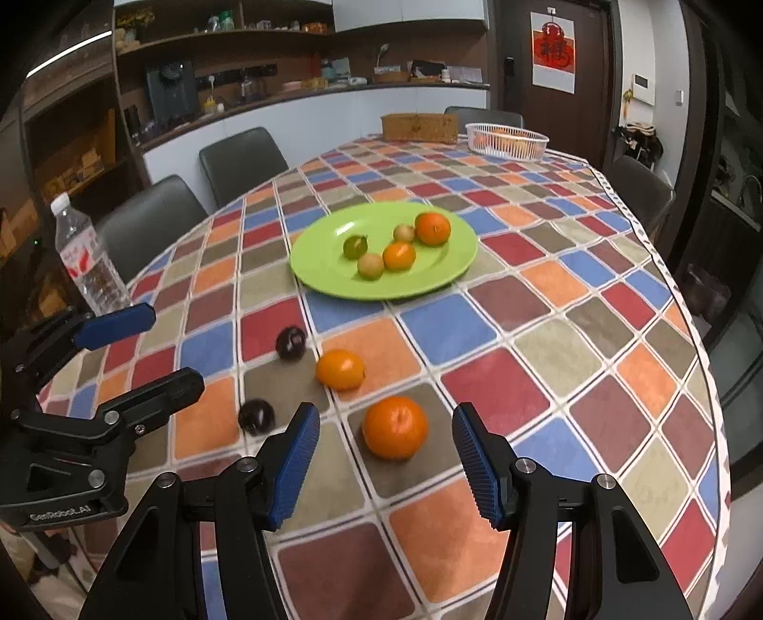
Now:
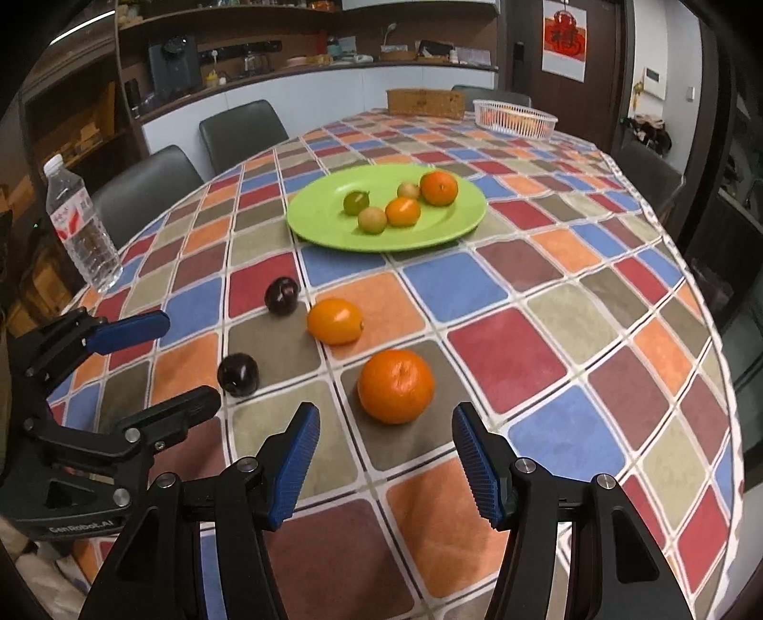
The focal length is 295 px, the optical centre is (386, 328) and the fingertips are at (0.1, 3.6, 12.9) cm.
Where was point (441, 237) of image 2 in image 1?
[435, 282]
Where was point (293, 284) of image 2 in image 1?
[300, 333]
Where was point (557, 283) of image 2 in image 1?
[544, 319]
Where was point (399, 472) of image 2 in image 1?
[400, 499]
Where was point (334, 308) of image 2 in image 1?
[339, 359]
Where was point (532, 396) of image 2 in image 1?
[516, 429]
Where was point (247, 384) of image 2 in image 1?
[265, 426]
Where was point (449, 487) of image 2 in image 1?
[443, 511]
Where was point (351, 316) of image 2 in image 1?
[354, 366]
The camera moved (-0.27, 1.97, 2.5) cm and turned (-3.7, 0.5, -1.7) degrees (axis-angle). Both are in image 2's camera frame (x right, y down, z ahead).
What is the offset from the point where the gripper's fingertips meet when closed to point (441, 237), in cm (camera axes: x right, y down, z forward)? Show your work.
Same point in image 1: (435, 282)
Lens distortion: too large to triangulate
Depth by eye: about 24.1 cm
Right of the camera: about 4.7 cm
Down from the camera: about -7.8 cm
Offset = (right, down, depth) - fingertips = (4.7, -7.8, 24.1) - (0.1, 3.6, 12.9) = (4.6, -11.4, 11.2) cm
Between the fingers? no
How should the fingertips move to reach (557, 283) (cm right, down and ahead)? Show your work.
Same point in image 1: (544, 319)
Lens distortion: too large to triangulate
Depth by eye: about 23.1 cm
Right of the camera: about 15.4 cm
Down from the camera: about -4.1 cm
Offset = (right, down, depth) - fingertips = (15.4, -4.1, 23.1) - (0.1, 3.6, 12.9) = (15.3, -7.7, 10.2) cm
Between the fingers? no
